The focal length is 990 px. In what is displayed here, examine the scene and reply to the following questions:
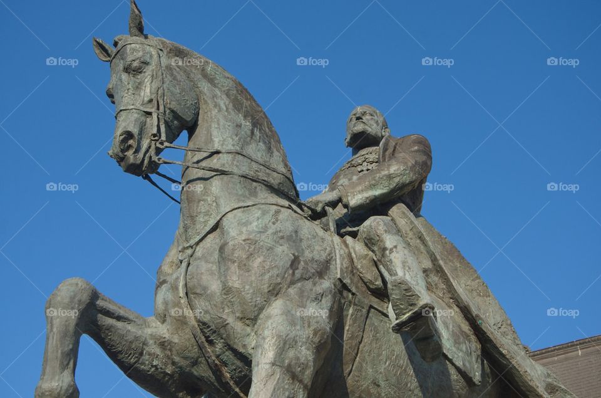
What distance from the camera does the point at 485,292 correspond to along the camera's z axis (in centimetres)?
1104

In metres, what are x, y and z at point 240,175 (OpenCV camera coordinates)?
(-0.57, -0.22, 9.41)

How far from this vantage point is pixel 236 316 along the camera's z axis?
8766 millimetres

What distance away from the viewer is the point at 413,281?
9.32m

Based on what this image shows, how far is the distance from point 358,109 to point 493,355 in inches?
136

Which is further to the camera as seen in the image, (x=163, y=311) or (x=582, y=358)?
(x=582, y=358)

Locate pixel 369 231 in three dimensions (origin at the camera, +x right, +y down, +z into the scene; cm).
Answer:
(68, 32, 977)

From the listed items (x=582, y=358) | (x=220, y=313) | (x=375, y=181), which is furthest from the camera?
(x=582, y=358)

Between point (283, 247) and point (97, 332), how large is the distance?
1.84 meters

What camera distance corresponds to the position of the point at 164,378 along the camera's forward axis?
930cm

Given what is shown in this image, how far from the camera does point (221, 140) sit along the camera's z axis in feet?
31.3

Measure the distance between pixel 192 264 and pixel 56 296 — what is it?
1.26 metres

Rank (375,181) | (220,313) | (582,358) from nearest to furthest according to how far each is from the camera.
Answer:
(220,313) → (375,181) → (582,358)

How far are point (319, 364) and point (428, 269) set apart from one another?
200 cm

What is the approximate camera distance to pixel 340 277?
938cm

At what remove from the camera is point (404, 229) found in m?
10.5

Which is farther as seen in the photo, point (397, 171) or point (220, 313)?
point (397, 171)

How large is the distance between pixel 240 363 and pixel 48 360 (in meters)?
1.68

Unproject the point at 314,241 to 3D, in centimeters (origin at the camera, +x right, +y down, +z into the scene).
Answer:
(13, 40, 938)

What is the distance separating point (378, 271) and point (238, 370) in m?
1.74

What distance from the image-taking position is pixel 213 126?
9.62 meters

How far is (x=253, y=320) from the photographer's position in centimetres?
873
